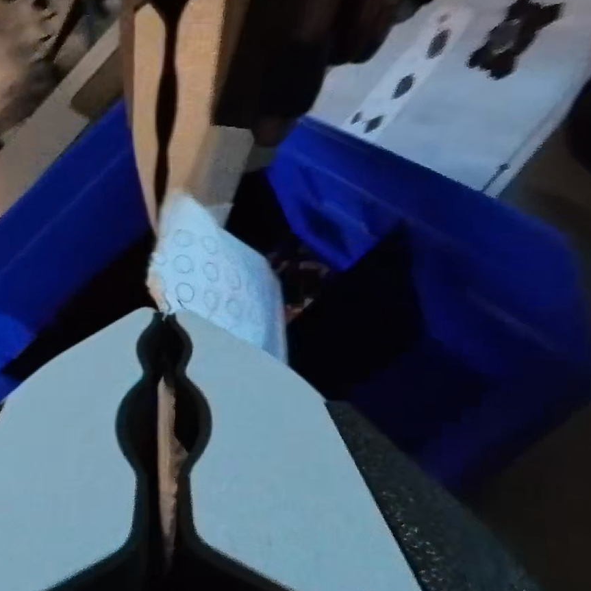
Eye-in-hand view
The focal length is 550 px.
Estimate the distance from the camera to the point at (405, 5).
0.234 m

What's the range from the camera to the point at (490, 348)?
0.259 m

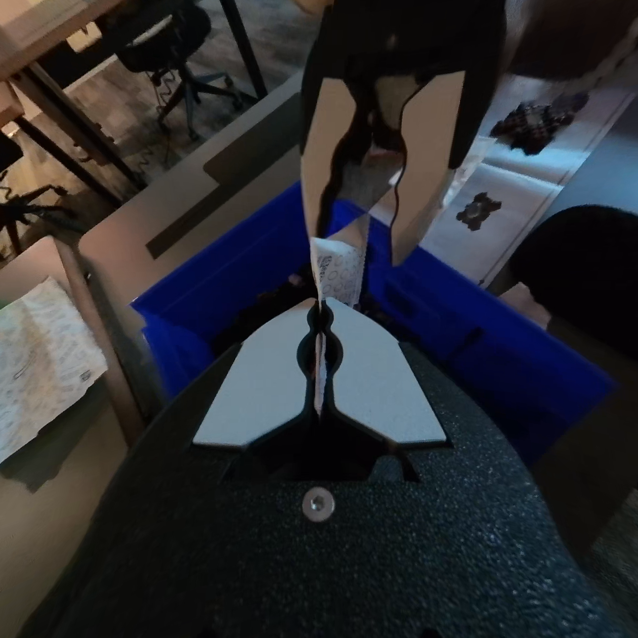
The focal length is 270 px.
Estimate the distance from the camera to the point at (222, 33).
2.619 m

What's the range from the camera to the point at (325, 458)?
0.243 m

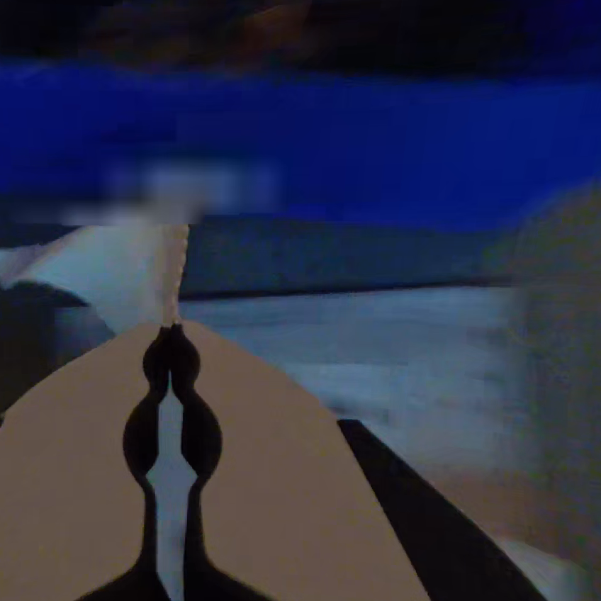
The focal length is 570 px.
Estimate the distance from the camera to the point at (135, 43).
0.280 m

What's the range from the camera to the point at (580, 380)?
0.265 m

